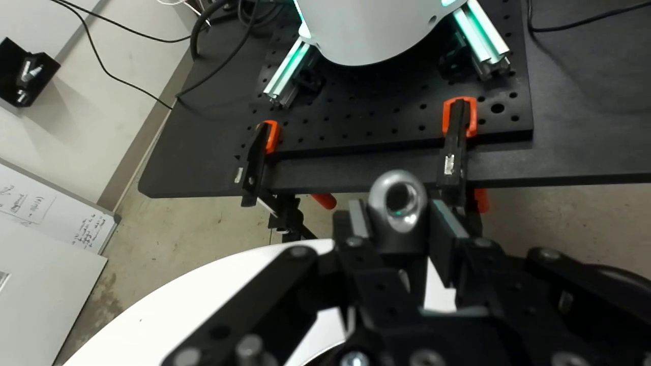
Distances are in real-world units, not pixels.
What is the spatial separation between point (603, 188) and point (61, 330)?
185.1 centimetres

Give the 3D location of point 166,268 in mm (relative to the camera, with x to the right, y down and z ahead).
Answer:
(-607, 326, 1427)

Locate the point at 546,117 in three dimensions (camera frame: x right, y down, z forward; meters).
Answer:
(0.190, -0.056, 0.320)

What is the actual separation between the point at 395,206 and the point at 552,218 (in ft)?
3.413

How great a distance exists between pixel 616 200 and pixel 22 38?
75.06 inches

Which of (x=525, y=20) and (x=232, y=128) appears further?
(x=232, y=128)

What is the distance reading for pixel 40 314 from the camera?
133.1cm

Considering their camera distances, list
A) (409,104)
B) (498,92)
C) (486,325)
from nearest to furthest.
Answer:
(486,325) < (498,92) < (409,104)

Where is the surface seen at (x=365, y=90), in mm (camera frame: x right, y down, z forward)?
(44, -100, 402)

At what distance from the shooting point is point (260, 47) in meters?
0.534

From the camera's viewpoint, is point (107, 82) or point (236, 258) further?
point (107, 82)

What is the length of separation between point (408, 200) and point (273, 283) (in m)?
0.083

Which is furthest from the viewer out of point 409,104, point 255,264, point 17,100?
point 17,100

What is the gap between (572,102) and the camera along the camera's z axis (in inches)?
12.52

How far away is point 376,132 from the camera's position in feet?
1.209

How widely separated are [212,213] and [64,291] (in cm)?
60.3

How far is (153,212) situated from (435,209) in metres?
1.650

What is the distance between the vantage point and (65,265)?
54.86 inches

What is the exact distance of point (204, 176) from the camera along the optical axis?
0.453 m

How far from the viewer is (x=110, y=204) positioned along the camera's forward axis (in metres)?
1.633

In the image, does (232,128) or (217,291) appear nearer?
(217,291)

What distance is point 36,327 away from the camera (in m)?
1.320

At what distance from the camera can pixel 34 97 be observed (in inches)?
50.88
